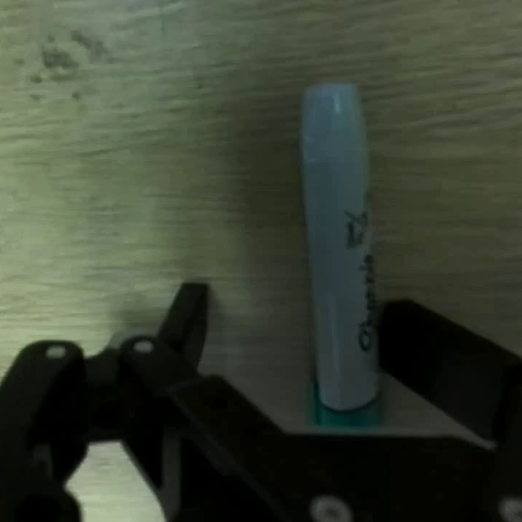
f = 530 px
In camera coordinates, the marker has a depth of 12.4 centimetres.
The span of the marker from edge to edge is 1.5 centimetres.
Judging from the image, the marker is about 8.7 centimetres long.
